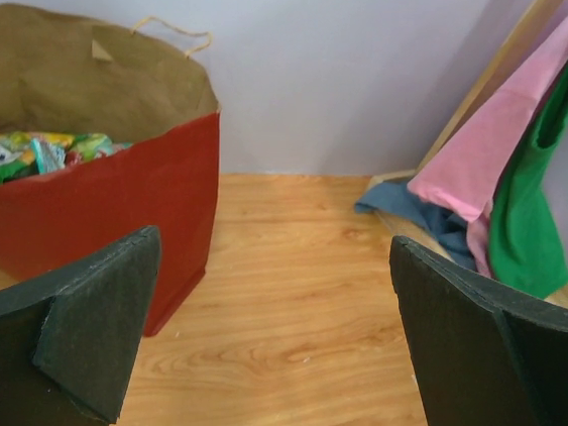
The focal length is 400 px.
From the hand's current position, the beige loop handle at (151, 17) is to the left.
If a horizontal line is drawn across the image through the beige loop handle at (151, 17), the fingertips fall below it.
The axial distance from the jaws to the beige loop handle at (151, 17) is 15.5in.
